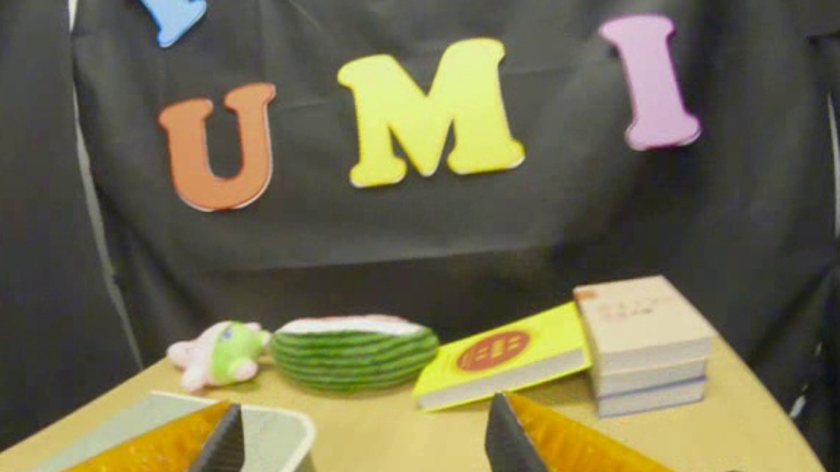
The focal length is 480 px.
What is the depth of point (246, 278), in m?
1.273
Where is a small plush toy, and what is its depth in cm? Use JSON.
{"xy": [219, 354], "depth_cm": 90.2}
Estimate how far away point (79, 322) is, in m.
1.301
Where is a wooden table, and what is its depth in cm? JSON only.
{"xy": [427, 461], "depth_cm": 53.1}
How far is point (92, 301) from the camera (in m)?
1.365
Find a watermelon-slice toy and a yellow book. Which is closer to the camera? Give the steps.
Watermelon-slice toy: pixel (354, 352), depth ≈ 76.3 cm
Yellow book: pixel (504, 358), depth ≈ 69.2 cm
Depths: 69.2 < 76.3
Answer: yellow book
